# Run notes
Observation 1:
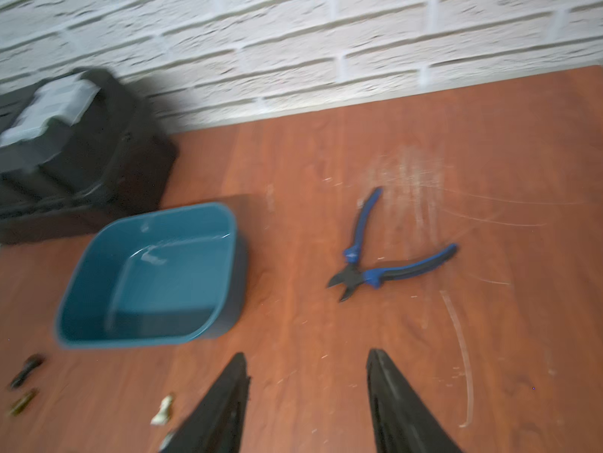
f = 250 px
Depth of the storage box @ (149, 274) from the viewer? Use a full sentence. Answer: The distance from the camera to the storage box @ (149, 274) is 0.411 metres.
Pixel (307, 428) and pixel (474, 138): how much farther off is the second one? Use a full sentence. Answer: The range offset of pixel (474, 138) beyond pixel (307, 428) is 0.086 metres.
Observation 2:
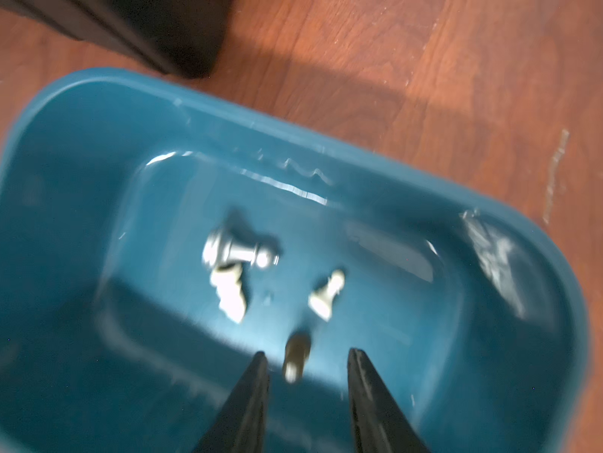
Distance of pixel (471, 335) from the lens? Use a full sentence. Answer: The range from the camera to pixel (471, 335) is 0.136 metres.
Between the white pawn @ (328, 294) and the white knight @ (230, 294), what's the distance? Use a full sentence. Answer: The estimated distance from the white knight @ (230, 294) to the white pawn @ (328, 294) is 0.061 metres.
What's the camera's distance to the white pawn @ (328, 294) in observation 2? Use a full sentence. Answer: The camera sees the white pawn @ (328, 294) in observation 2 at a depth of 0.155 metres.
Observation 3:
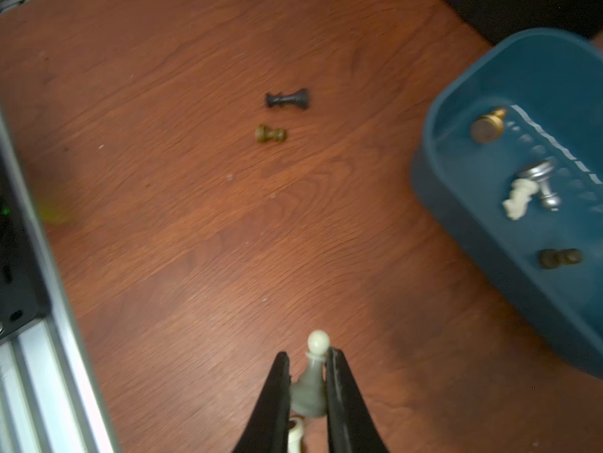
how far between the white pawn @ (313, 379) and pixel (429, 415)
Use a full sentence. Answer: The vector from the white pawn @ (313, 379) to pixel (429, 415) has a length of 0.170 metres.
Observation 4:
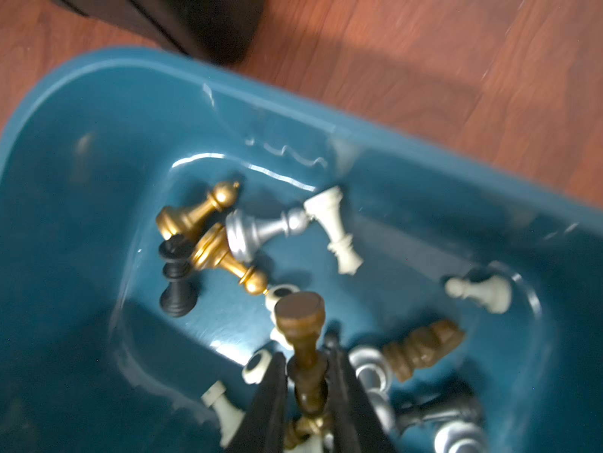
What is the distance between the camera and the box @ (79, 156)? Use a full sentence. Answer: Relative to the camera, the box @ (79, 156) sits at a depth of 0.107 metres.
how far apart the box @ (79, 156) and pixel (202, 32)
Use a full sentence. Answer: The 3D distance between the box @ (79, 156) and pixel (202, 32) comes to 0.070 metres.
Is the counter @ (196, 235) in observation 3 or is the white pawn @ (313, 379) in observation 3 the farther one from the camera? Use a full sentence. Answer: Of the pair the counter @ (196, 235) in observation 3 and the white pawn @ (313, 379) in observation 3, the one farther out is the counter.
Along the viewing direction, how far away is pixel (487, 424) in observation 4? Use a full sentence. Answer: Along the camera's viewing axis, pixel (487, 424) in observation 4 is 0.130 metres out.
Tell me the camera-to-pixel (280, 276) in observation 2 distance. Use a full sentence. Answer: The distance between the lens and pixel (280, 276) in observation 2 is 0.164 metres.
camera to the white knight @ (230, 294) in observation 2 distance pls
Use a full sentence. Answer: The white knight @ (230, 294) in observation 2 is at a depth of 0.160 metres.
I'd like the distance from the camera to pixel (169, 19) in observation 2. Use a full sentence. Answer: The range from the camera to pixel (169, 19) in observation 2 is 0.123 metres.
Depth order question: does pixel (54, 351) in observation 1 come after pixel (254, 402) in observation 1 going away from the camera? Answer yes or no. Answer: Yes.
